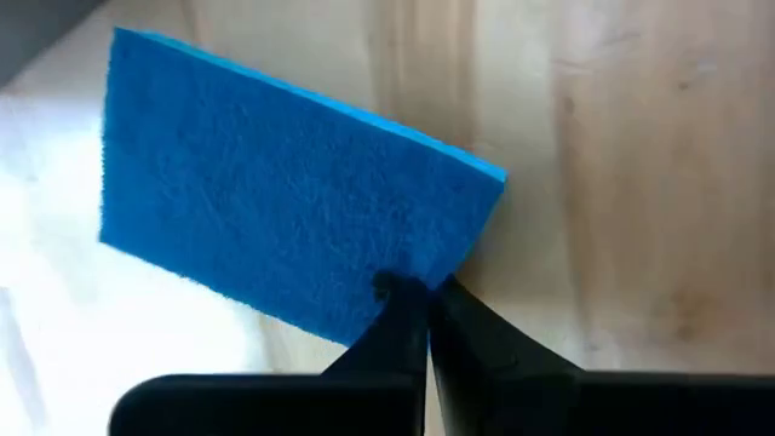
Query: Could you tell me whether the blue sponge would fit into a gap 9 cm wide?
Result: yep
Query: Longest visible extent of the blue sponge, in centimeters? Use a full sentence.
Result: The object referred to as the blue sponge is roughly 10 cm long.
